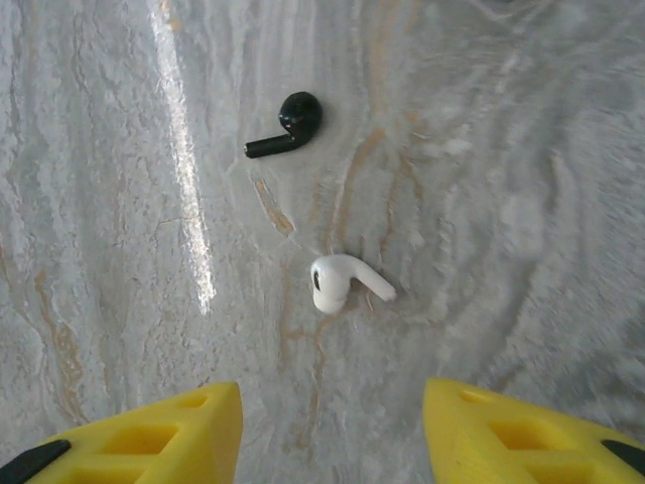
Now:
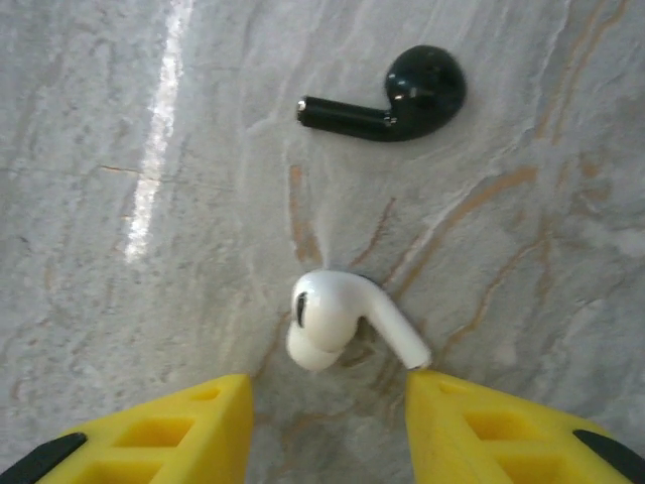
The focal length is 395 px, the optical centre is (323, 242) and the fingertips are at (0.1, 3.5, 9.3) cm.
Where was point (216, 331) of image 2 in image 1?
[252, 290]
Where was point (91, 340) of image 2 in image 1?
[188, 323]
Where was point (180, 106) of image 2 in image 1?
[188, 174]
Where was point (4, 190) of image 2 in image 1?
[117, 256]
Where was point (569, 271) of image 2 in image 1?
[428, 177]
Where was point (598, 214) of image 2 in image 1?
[427, 139]
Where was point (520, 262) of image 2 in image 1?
[399, 183]
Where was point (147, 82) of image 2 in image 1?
[168, 169]
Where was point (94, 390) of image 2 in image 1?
[200, 353]
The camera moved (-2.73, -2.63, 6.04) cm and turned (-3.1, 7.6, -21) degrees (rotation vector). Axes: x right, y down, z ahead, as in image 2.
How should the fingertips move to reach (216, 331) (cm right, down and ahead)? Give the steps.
Same point in image 1: (252, 290)
Lens distortion: small
With the camera's turn undone = (252, 290) rotated by (3.1, -7.6, 21) degrees = (189, 231)
Disparity in y = 231 - 331 = -100 px
Pixels from centre = 231 - 242 = -11 px
Depth = (focal length * move down - pixels from centre * move ahead) / disparity = (395 * (-2.63) - (-11) * 6.04) / (-100) = (-1038.85 - (-66.44)) / (-100) = -972.41 / (-100) = 9.7 cm
Right of the camera = (x - centre x) * depth / focal length = (216 - 323) * 9.7 / 395 = -2.6 cm
Down from the camera = (y - centre y) * depth / focal length = (331 - 242) * 9.7 / 395 = 2.2 cm
From the fingertips = (right, down, depth) - fingertips = (-2.6, 2.2, 9.7) - (0.1, 3.5, 9.3) = (-2.7, -1.3, 0.4) cm
If I closed now, would that point be between the fingertips? maybe
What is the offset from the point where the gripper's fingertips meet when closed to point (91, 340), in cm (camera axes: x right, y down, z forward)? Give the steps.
Same point in image 1: (188, 323)
Lens distortion: small
With the camera's turn undone = (188, 323) rotated by (3.1, -7.6, 21) degrees = (111, 239)
Disparity in y = 239 - 340 = -101 px
Pixels from centre = 239 - 242 = -3 px
Depth = (focal length * move down - pixels from centre * move ahead) / disparity = (395 * (-2.63) - (-3) * 6.04) / (-101) = (-1038.85 - (-18.12)) / (-101) = -1020.73 / (-101) = 10.1 cm
Right of the camera = (x - centre x) * depth / focal length = (91 - 323) * 10.1 / 395 = -5.9 cm
Down from the camera = (y - centre y) * depth / focal length = (340 - 242) * 10.1 / 395 = 2.5 cm
From the fingertips = (right, down, depth) - fingertips = (-5.9, 2.5, 10.1) - (0.1, 3.5, 9.3) = (-6.0, -1.0, 0.8) cm
If I closed now, would that point be between the fingertips? no
